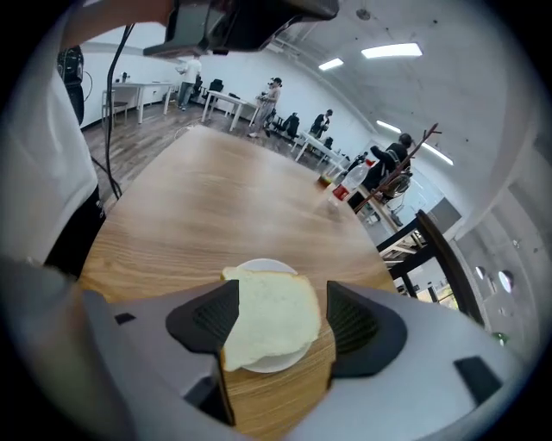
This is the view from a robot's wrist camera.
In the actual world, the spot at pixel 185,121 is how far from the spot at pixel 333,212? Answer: 3876 mm
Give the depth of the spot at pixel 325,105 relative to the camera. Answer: 4237 mm
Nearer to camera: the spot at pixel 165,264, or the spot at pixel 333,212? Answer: the spot at pixel 165,264
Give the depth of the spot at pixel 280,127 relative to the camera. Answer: 4603 mm
